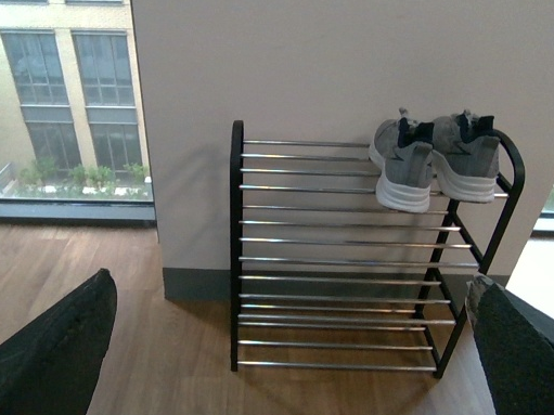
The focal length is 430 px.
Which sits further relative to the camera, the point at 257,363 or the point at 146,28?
the point at 257,363

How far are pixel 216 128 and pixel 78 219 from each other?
79.3 centimetres

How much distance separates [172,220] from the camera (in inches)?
36.65

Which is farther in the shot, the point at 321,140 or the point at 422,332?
the point at 422,332

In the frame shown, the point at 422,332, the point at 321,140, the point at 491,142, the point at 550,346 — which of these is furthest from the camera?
the point at 422,332

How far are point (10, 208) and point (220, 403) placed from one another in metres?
1.007

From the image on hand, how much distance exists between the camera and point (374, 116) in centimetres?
81.0

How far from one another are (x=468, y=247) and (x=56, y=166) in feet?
3.917

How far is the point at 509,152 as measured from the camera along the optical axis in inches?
25.38

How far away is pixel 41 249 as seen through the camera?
4.203 feet

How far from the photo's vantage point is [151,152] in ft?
2.754

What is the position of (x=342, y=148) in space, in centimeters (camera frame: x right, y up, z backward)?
(12.5, 11.4, -84.6)

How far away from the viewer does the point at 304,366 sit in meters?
0.965

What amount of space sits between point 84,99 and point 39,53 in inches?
6.49

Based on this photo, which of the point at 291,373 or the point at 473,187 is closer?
the point at 473,187

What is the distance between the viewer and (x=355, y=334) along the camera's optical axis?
1045 mm

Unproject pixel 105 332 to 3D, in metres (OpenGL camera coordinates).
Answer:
(-0.038, -0.027, -0.093)

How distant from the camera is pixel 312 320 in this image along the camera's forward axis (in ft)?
3.353

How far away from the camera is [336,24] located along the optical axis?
715 millimetres

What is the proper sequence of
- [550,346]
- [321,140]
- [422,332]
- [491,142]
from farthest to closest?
[422,332] > [321,140] > [491,142] > [550,346]

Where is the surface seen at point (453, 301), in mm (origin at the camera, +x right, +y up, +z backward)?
(413, -220, -1045)

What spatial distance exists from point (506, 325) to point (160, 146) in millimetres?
807

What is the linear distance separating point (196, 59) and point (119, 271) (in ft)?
2.367
